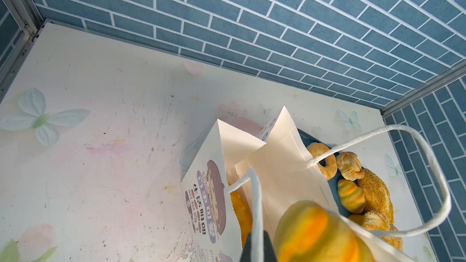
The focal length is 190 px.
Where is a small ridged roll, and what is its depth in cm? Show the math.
Location: (351, 193)
Edge pixels: (340, 198), (364, 193)
Size in the image = sqrt((364 - 340)**2 + (198 - 193)**2) = 25 px
Real size ~ 6.5 cm
Distance = focal length * real size / size in the image = 190 * 6.5 / 25 = 49.4 cm
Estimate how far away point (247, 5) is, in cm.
45.1
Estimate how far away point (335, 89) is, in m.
0.751
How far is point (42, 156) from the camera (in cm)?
32.4
